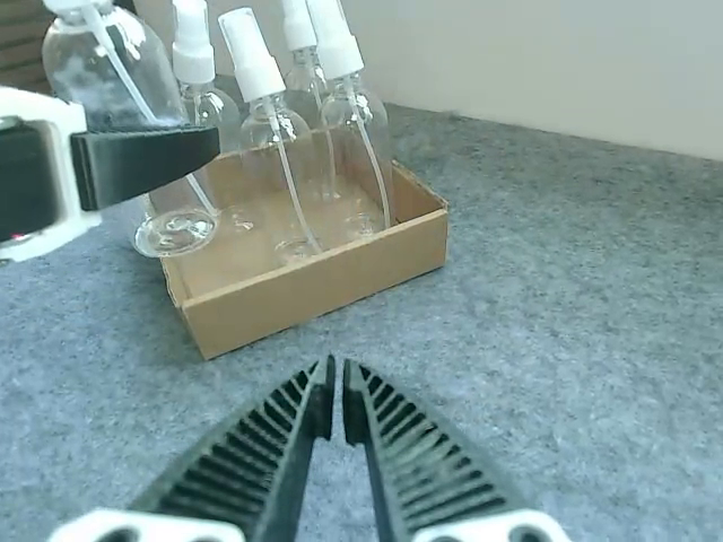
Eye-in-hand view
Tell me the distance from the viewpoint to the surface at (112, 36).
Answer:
17.2 centimeters
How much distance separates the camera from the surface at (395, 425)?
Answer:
10.3 centimeters
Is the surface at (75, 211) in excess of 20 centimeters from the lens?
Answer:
no
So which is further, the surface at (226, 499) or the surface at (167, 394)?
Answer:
the surface at (167, 394)
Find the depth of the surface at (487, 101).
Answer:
45.9 centimeters
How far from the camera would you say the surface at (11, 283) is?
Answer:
33.1 centimeters
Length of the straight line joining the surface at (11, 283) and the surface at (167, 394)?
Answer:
16.3 centimeters
